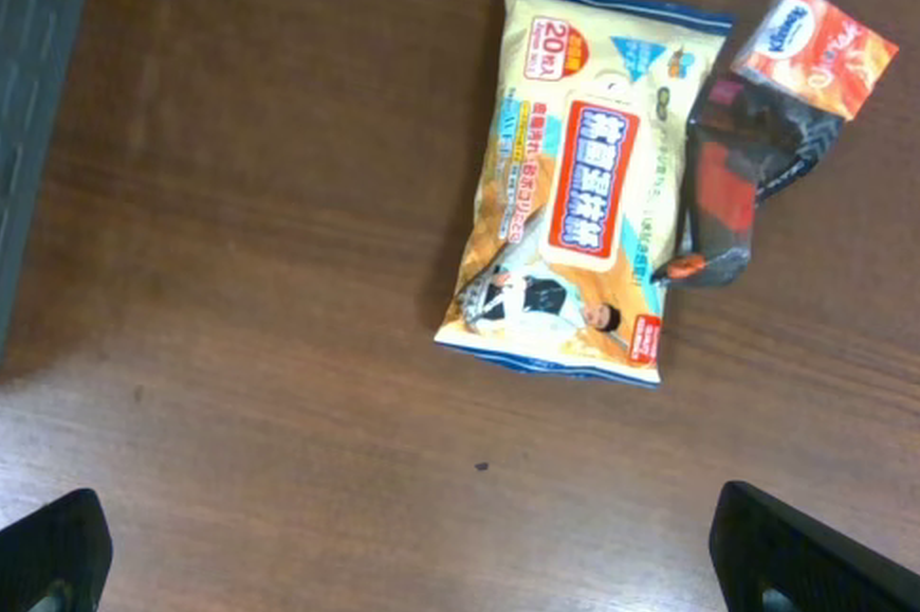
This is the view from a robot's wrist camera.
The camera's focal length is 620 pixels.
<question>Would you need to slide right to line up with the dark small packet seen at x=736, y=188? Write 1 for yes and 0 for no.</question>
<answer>1</answer>
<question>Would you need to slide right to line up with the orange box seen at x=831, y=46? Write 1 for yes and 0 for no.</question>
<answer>1</answer>
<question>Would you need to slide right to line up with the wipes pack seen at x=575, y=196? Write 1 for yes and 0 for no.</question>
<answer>1</answer>
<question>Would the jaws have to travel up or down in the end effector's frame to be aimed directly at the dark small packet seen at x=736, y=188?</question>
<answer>down</answer>
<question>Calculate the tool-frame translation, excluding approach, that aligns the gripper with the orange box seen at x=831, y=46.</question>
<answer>right by 24.4 cm / up by 5.0 cm</answer>
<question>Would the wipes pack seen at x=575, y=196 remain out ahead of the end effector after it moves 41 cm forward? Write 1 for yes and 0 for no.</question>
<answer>0</answer>
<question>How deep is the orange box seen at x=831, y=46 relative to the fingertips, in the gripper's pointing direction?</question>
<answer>31.8 cm</answer>
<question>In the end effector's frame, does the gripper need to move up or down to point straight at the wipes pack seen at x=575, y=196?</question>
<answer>down</answer>
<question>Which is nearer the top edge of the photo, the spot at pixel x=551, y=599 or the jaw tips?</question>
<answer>the jaw tips</answer>
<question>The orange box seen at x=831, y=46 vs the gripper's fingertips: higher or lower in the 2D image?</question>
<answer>higher</answer>
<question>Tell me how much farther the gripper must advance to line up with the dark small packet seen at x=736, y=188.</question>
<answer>27.9 cm</answer>
